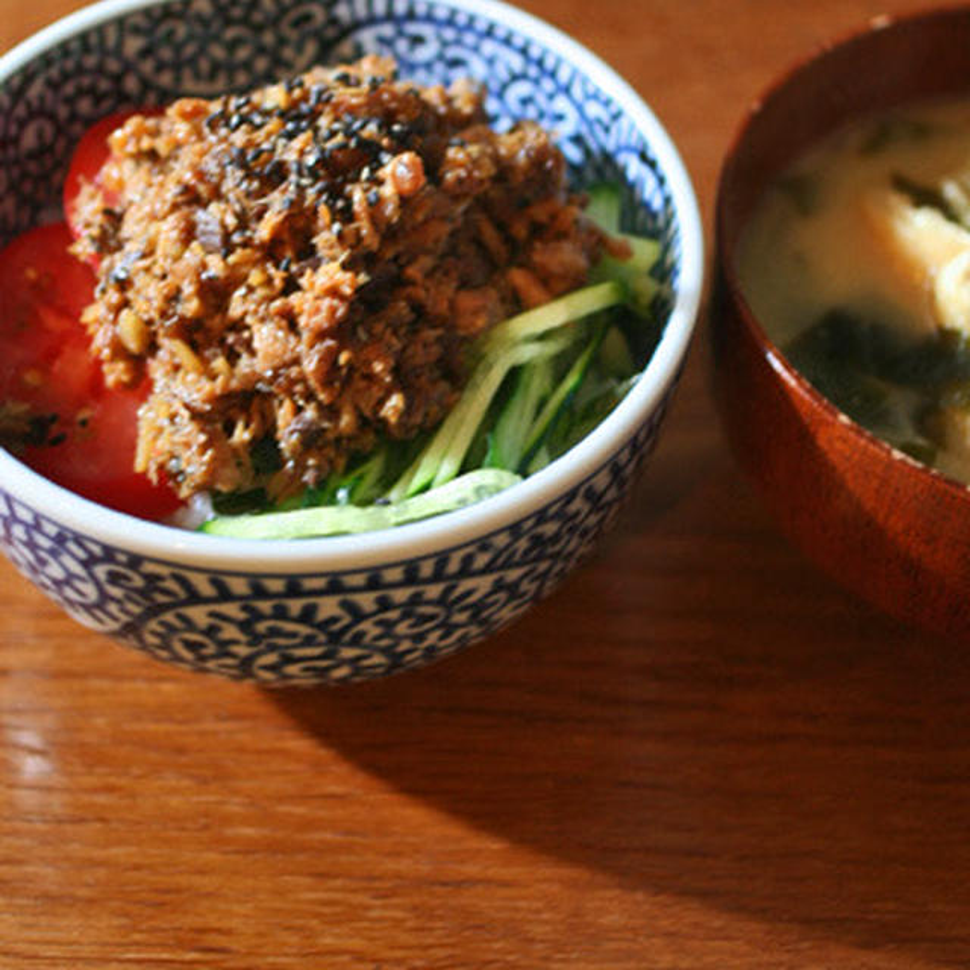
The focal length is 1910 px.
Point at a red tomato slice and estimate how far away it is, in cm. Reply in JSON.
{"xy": [93, 158], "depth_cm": 38.8}
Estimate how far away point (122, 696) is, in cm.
36.6
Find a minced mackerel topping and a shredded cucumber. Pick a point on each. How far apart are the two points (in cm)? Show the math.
Minced mackerel topping: pixel (312, 267), depth: about 33.4 cm
Shredded cucumber: pixel (366, 514), depth: about 32.6 cm
Difference across the image: about 4.4 cm
Depth difference = 33.4 - 32.6 = 0.8 cm
Straight-line distance = sqrt(difference across the image^2 + depth difference^2) = sqrt(4.4^2 + 0.8^2) = 4.5 cm
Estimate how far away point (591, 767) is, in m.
0.354
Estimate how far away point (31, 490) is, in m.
0.312
